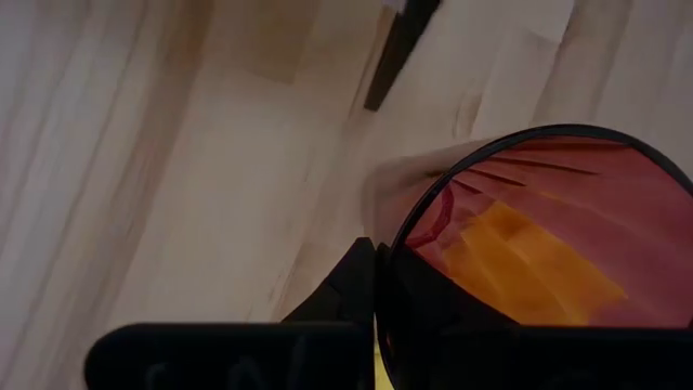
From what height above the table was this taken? It's 26.5 centimeters up.
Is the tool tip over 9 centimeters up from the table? yep
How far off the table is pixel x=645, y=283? It's 16.7 centimeters up.
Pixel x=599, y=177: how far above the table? It's 15.9 centimeters up.
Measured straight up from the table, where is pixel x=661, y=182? Its height is 17.2 centimeters.
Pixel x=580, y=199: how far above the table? Its height is 15.2 centimeters.
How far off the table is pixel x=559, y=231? It's 14.6 centimeters up.
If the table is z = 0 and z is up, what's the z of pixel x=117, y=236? It's 0.0 centimeters up.
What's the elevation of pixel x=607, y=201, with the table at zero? Its height is 15.9 centimeters.
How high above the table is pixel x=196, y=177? It's 0.0 centimeters up.
